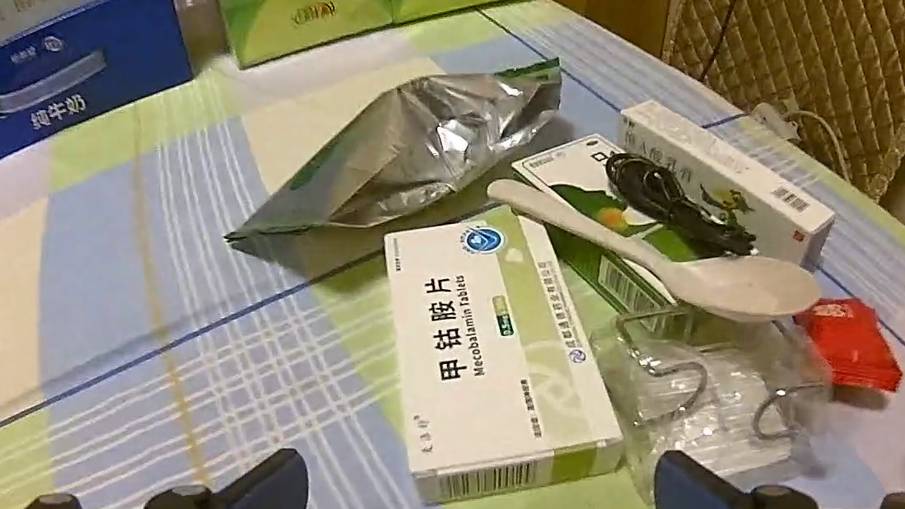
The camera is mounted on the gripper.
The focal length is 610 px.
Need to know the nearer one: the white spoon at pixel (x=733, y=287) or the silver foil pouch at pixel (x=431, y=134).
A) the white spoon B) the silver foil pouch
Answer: A
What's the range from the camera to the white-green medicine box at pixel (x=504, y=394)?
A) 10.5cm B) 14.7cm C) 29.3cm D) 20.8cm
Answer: D
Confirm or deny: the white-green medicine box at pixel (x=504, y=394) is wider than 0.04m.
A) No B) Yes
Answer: B
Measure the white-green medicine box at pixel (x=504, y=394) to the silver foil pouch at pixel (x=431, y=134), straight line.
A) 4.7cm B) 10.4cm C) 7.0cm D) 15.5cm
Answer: D
